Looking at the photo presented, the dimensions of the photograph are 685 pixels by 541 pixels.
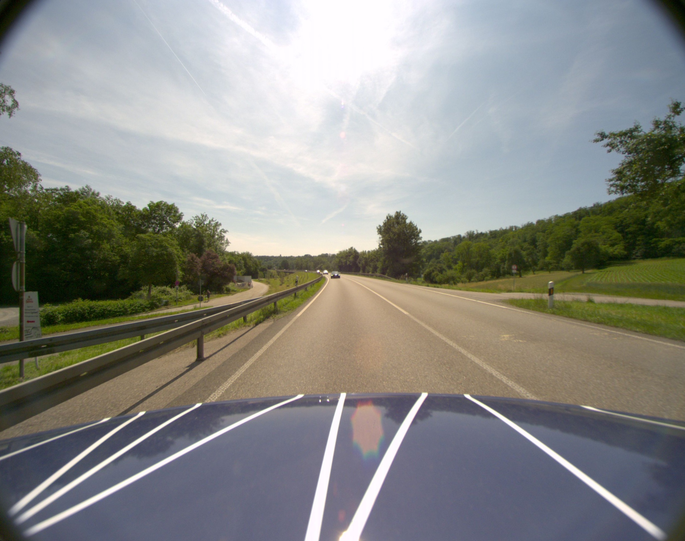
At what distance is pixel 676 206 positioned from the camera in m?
9.70

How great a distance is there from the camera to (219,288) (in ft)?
167

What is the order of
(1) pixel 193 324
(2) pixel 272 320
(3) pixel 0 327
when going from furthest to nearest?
(3) pixel 0 327, (2) pixel 272 320, (1) pixel 193 324

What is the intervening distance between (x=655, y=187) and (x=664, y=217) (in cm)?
127

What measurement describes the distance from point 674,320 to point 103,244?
177 ft

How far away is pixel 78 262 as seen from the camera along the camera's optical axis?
106 ft

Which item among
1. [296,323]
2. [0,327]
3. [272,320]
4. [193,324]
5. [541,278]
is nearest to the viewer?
[193,324]

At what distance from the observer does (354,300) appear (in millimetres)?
12809

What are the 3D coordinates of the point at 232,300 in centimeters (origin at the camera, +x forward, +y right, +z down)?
(3617, -1666, 412)

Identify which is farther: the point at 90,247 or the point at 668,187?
the point at 90,247

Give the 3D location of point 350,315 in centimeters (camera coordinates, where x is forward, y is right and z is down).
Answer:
(885, 22, 156)

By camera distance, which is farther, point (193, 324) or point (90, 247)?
point (90, 247)

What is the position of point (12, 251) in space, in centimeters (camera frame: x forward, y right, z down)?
(456, -628, -42)

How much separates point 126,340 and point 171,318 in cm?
1551

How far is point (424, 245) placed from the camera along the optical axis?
1444 inches

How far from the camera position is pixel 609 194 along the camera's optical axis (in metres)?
11.2

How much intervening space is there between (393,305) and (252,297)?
35356 mm

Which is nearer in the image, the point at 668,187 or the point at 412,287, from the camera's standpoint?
the point at 668,187

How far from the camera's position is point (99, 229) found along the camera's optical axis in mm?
33973

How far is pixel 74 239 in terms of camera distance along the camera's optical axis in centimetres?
3187

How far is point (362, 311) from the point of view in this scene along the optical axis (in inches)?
379

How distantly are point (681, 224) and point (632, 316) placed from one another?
4646 mm

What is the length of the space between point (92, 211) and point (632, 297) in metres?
63.6
